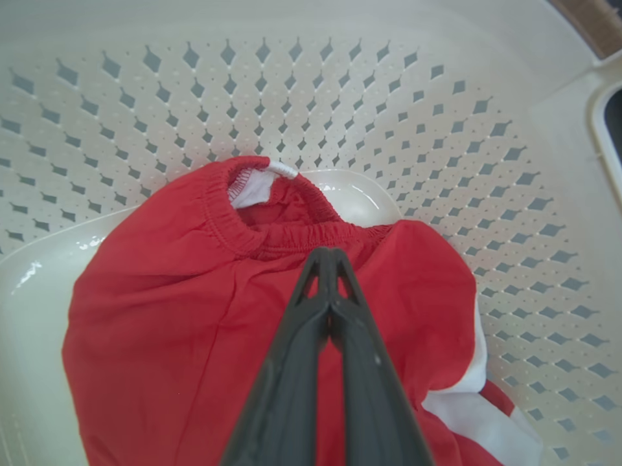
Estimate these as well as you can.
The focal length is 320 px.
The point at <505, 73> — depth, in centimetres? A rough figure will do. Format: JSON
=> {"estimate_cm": 13}
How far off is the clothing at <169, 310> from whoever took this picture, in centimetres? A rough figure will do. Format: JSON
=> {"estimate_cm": 15}
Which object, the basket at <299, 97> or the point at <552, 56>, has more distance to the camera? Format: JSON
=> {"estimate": "basket at <299, 97>"}
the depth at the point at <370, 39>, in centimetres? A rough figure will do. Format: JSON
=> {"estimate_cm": 13}
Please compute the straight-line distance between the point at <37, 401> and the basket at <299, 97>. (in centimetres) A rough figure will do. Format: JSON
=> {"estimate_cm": 21}
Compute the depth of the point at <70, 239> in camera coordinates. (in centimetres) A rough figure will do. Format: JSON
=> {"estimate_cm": 18}
